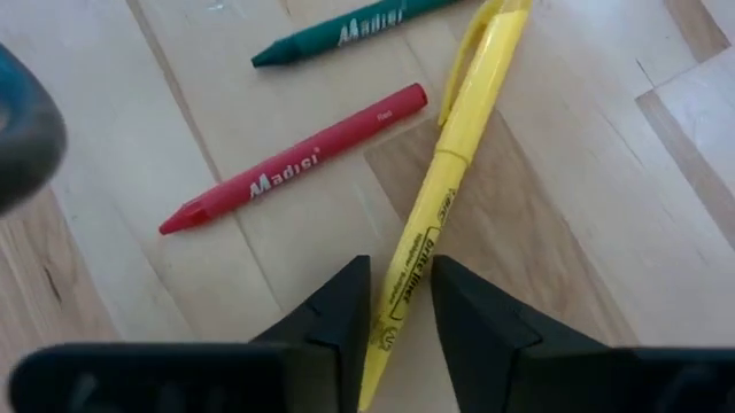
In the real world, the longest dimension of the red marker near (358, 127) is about 0.074 m.
